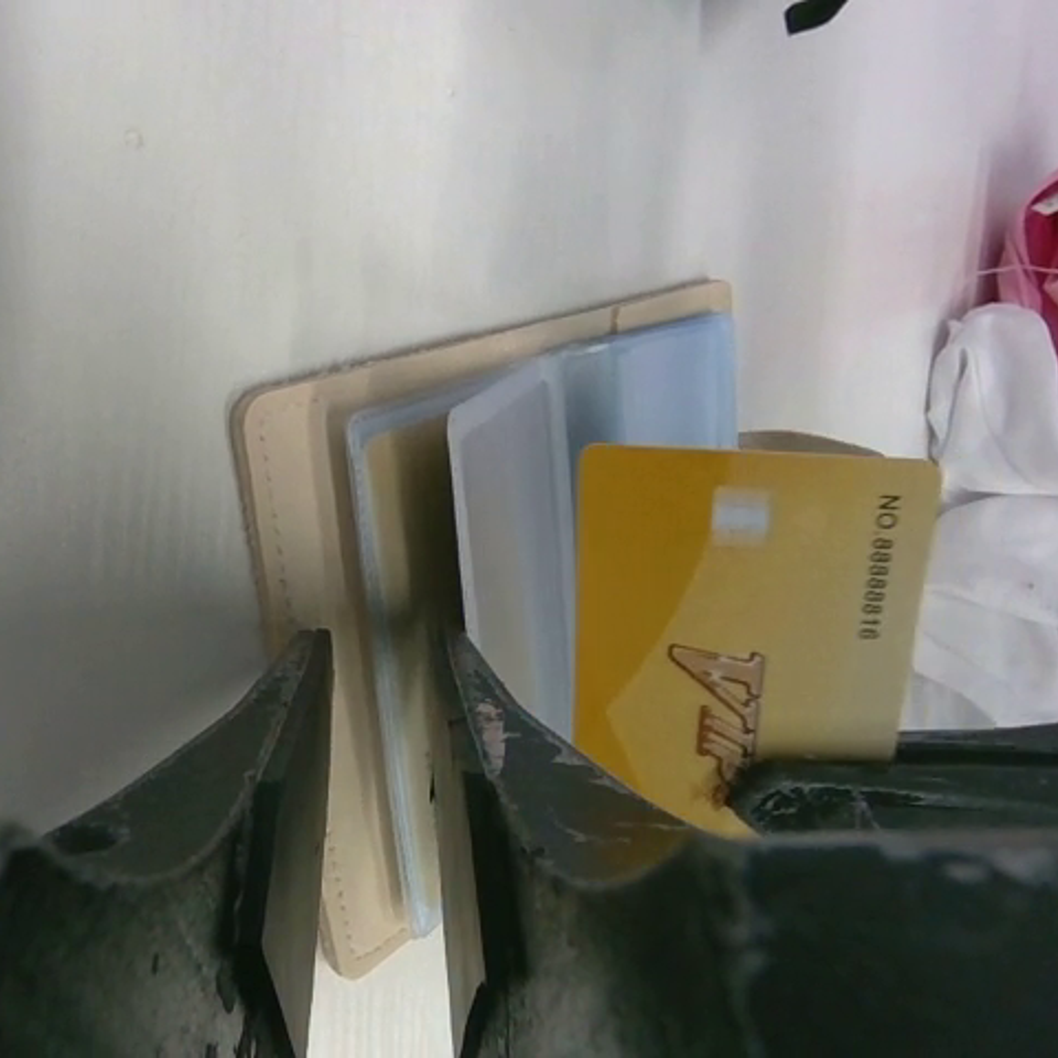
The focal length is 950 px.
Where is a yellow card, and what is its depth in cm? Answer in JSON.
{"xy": [750, 549], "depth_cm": 15.2}
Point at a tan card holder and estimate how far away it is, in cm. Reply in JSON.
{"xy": [289, 417], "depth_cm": 14.1}
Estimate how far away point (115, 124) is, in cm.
12.0
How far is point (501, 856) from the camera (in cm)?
7.2
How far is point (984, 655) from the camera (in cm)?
39.7
